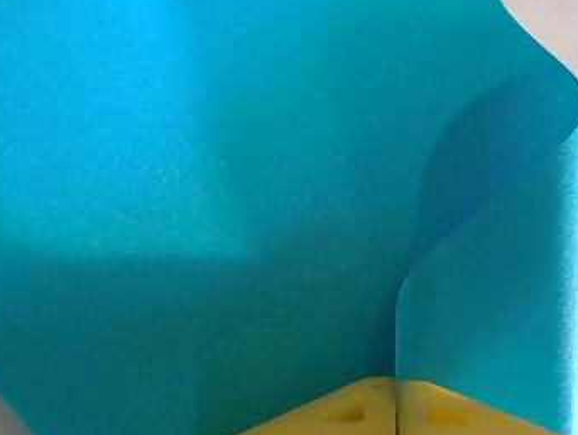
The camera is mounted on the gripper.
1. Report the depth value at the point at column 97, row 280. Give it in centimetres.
It's 8.5cm away.
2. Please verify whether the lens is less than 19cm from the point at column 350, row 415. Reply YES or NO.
YES.
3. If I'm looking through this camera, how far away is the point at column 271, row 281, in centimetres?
Estimated at 9.4cm.
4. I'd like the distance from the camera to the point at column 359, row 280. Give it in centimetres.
Around 9.9cm.
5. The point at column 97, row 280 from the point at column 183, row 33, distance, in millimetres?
Straight line: 34mm.
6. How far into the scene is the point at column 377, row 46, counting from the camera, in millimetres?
It's roughly 104mm from the lens.
